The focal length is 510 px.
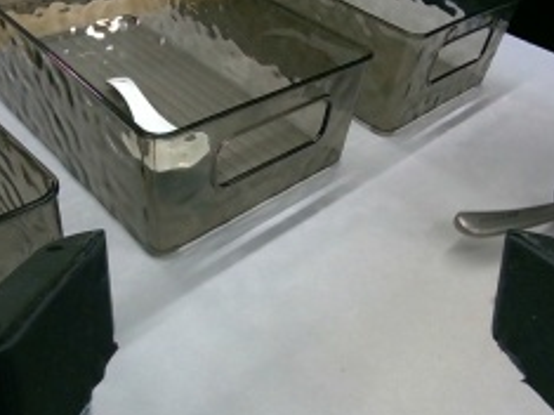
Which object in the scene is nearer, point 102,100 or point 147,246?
point 102,100

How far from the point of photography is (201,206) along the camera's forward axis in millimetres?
258

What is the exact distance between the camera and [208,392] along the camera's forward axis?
211 millimetres

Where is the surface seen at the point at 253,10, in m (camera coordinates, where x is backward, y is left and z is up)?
(-0.348, 0.016, 0.133)

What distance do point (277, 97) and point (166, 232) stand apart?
0.085 metres

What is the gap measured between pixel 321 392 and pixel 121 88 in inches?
9.41

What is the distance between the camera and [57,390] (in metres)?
0.074

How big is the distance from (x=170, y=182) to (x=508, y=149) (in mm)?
268

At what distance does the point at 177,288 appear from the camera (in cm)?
24.8

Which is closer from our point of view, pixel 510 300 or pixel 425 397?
pixel 510 300

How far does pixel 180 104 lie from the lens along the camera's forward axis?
364mm

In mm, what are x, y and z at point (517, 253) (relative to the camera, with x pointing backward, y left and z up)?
(-88, -41, -8)

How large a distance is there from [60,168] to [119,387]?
0.149 metres

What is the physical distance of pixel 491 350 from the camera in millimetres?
247

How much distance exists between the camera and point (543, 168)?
370 millimetres

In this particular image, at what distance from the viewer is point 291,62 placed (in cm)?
34.3

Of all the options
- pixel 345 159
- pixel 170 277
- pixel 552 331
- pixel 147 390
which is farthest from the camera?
pixel 345 159

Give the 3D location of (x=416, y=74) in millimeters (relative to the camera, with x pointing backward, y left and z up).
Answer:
(-345, -92, 89)

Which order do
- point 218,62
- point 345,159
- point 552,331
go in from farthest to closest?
1. point 218,62
2. point 345,159
3. point 552,331

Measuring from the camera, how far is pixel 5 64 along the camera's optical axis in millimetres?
302

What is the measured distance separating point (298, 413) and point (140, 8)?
0.374 m

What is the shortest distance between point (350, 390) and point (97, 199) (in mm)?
167

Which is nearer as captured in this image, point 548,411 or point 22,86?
point 548,411
